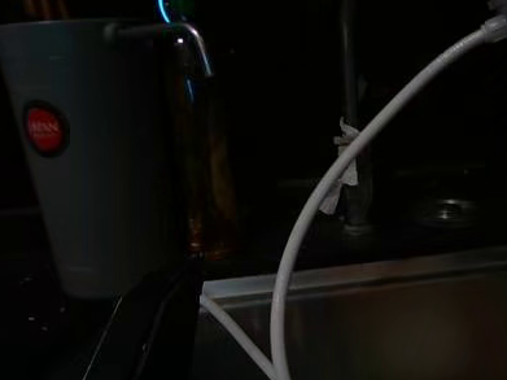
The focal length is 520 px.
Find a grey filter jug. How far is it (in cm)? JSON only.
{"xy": [83, 91], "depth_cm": 41.5}
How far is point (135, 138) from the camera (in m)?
0.447
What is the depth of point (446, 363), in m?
0.519
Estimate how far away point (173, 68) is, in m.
0.476
